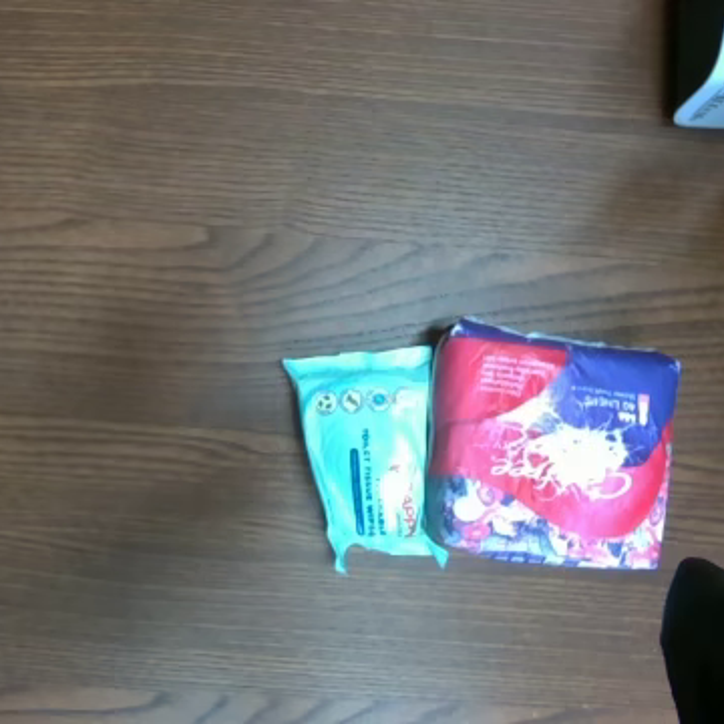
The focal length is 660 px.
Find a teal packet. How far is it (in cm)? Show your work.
Location: (363, 389)
Edges: (357, 352), (373, 548)
Size in pixels = √((373 - 357)² + (548 - 352)²) = 197 px
True size ≈ 11.5 cm
Distance from the camera = focal length × true size / size in pixels = 660 × 11.5 / 197 = 38.5 cm
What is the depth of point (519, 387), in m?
0.348
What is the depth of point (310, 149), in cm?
40.5
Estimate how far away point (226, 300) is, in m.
0.401
